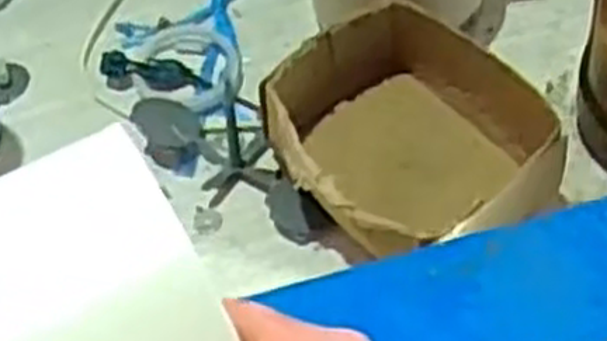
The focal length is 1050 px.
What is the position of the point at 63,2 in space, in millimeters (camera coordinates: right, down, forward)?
(-150, -106, 678)

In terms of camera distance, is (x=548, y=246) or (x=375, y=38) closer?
(x=548, y=246)

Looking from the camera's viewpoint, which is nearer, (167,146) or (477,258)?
(477,258)

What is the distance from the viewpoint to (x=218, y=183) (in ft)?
1.87

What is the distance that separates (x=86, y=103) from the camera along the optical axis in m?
0.62

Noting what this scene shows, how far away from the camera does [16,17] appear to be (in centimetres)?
67.2

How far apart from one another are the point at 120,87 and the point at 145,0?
2.92 inches

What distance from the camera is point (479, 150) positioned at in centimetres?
55.7

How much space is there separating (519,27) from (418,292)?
1.130 feet

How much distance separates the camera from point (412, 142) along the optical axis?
56.6cm

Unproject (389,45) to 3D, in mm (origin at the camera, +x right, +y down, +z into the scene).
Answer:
(48, -70, 588)

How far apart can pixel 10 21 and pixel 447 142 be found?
11.43 inches

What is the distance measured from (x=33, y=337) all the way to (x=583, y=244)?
16.6cm

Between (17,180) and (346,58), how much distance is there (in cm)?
29.5

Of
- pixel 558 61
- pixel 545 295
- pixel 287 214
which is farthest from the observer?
pixel 558 61

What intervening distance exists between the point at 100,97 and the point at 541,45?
25.9 cm

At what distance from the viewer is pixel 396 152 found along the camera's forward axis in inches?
22.16

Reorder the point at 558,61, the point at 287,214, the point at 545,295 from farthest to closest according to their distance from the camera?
the point at 558,61
the point at 287,214
the point at 545,295

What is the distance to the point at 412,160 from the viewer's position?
1.836ft

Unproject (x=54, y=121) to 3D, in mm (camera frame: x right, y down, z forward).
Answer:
(-143, -28, 614)

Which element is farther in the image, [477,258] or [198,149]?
[198,149]

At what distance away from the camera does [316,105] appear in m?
0.56

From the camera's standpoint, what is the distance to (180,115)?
59.0 centimetres
